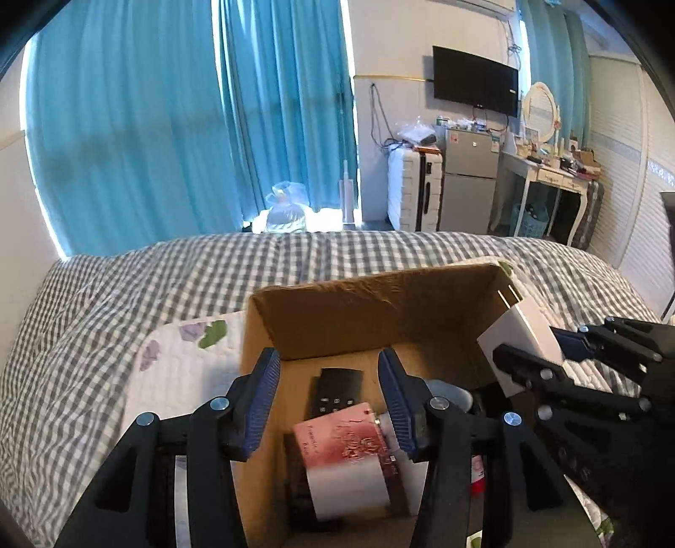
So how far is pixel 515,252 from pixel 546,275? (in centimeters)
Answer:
7.3 cm
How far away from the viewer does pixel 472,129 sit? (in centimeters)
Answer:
119.4 cm
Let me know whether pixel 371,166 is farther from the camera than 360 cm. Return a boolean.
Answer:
false
